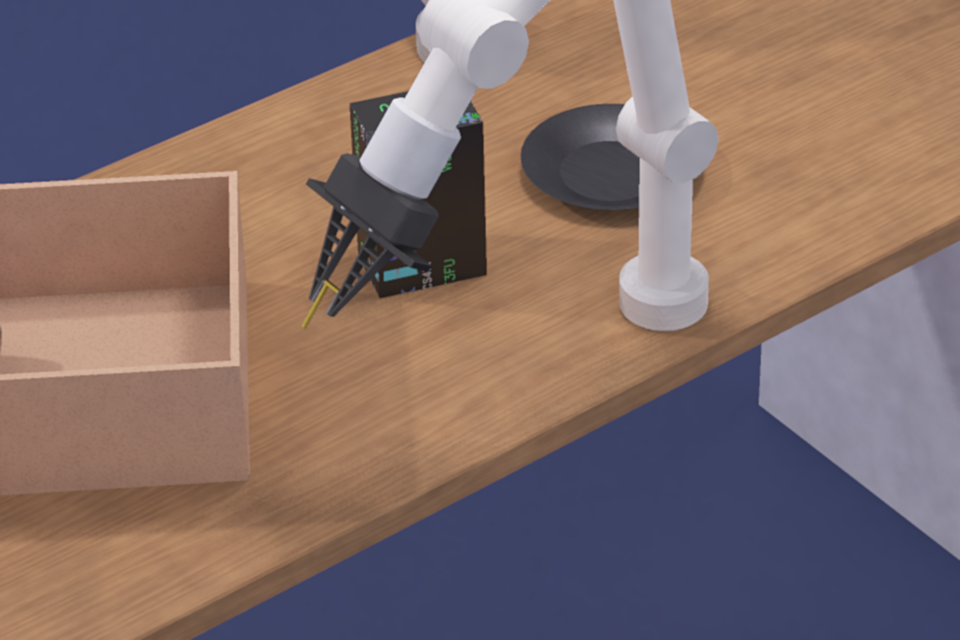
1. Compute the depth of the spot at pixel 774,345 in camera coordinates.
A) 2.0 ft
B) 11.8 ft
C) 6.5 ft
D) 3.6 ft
B)
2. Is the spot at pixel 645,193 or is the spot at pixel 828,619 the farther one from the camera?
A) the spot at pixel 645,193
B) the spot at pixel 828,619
B)
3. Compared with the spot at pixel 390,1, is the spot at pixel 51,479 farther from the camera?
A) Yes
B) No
B)
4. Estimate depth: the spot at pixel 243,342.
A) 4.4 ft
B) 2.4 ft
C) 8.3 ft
C)
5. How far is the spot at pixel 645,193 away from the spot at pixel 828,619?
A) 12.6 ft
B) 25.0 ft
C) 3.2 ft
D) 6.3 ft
C)
